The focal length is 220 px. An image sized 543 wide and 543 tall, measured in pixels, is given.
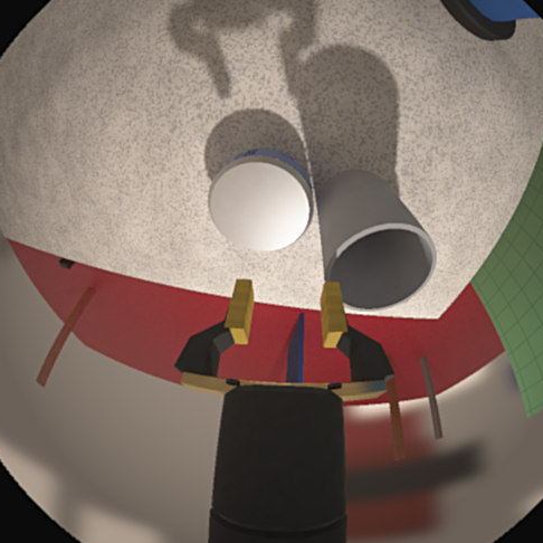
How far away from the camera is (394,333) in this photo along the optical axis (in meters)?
1.687

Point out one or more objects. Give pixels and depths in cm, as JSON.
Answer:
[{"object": "mug", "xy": [375, 256], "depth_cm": 17.3}, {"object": "can", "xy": [262, 200], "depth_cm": 15.4}]

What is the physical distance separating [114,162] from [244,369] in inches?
107.23

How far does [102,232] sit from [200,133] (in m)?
0.212

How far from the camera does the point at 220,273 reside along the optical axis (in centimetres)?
26.3

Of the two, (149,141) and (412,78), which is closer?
(412,78)

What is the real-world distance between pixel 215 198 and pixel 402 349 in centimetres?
240.8

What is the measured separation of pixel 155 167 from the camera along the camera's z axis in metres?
0.175

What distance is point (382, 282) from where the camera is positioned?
0.152 m

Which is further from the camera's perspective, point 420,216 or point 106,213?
point 106,213

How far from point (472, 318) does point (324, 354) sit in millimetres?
1608

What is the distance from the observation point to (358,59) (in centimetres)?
9.5

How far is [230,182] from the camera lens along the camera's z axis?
147 millimetres

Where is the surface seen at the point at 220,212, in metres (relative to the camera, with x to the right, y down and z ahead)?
(-0.041, -0.046, 0.165)

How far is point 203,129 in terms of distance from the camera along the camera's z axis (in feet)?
0.488

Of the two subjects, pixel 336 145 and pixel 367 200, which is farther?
pixel 336 145

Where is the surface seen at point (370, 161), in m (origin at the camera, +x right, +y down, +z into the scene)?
(0.081, -0.091, 0.151)

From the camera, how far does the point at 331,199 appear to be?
14.5 cm
